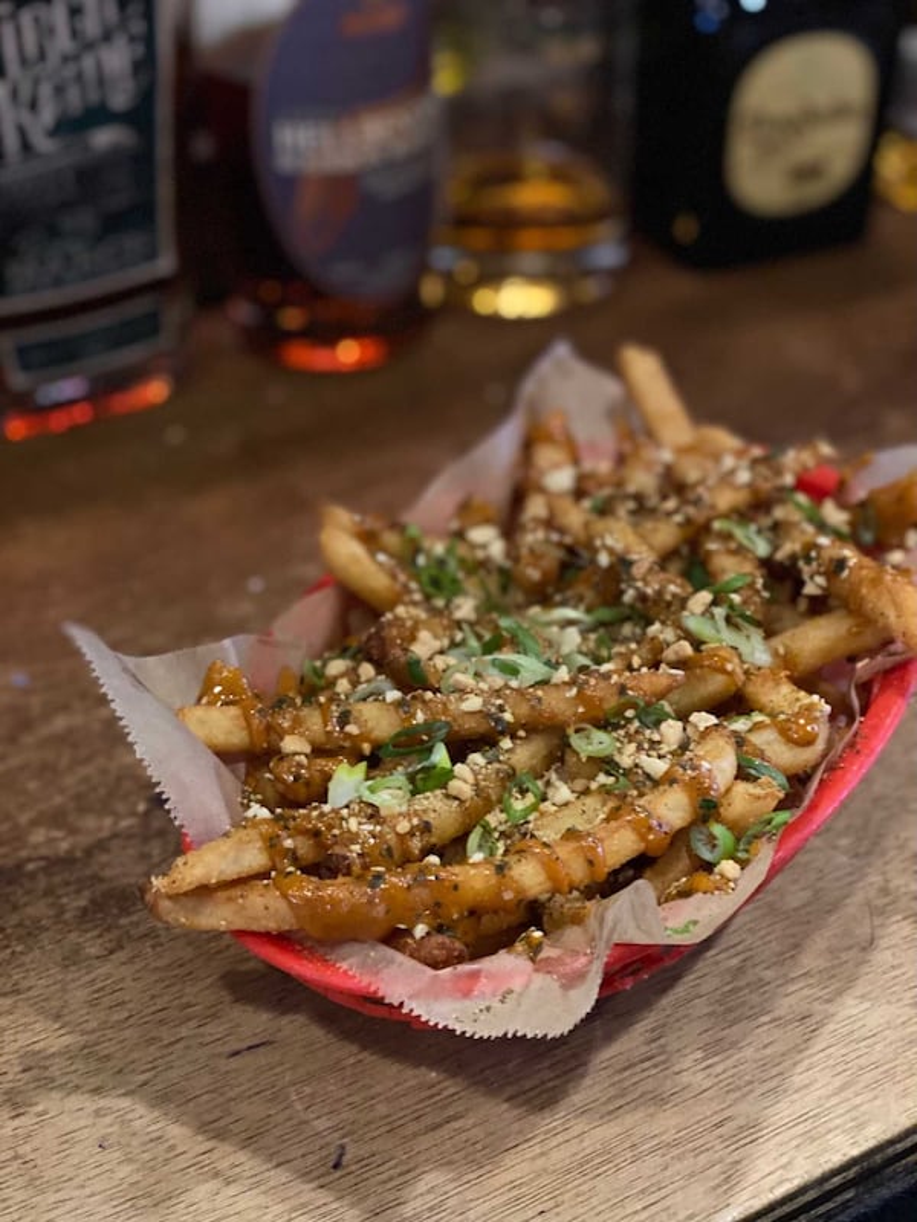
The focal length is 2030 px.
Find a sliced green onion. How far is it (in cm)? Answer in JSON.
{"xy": [729, 633], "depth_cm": 43.0}
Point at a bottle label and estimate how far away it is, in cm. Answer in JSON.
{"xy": [800, 124], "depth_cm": 68.7}
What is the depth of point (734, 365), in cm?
67.5
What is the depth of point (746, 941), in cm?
44.5
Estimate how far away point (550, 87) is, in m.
0.718
